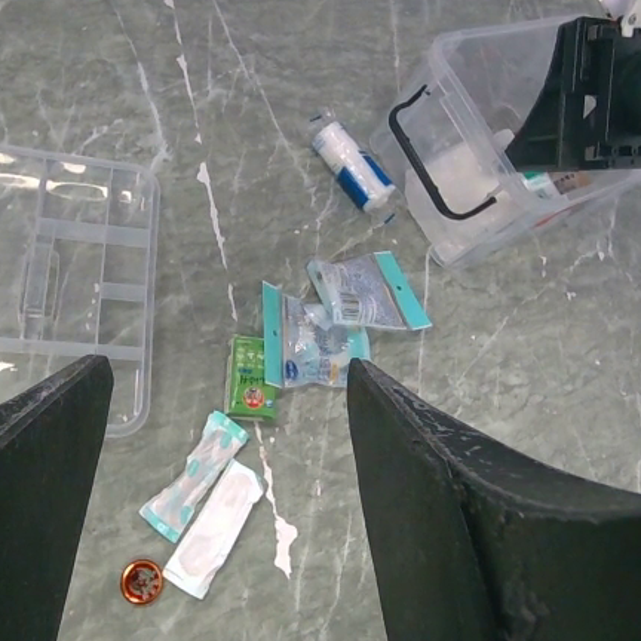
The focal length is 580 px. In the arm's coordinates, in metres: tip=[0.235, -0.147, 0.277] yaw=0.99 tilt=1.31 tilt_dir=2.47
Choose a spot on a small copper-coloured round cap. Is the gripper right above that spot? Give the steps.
Small copper-coloured round cap: pixel (141, 580)
Spot straight below the gripper: (132, 490)
Offset right in the image ≈ 0.010 m
Offset up in the image ≈ -0.053 m
Image right, in the arm's axes = (cos(yaw), sin(yaw)) = (cos(0.99), sin(0.99)) = (0.549, 0.836)
Image up, in the arm's axes = (-sin(yaw), cos(yaw)) = (-0.836, 0.549)
Move = offset right × image right + offset up × image up = 0.010 × (0.549, 0.836) + (-0.053) × (-0.836, 0.549) = (0.050, -0.021) m
Goal = tip + move = (0.235, -0.147) + (0.050, -0.021) = (0.285, -0.168) m
Length of the move = √(0.050² + (-0.021)²) = 0.054 m
Lined up (within 0.02 m)? 0.054 ≥ 0.02, so no
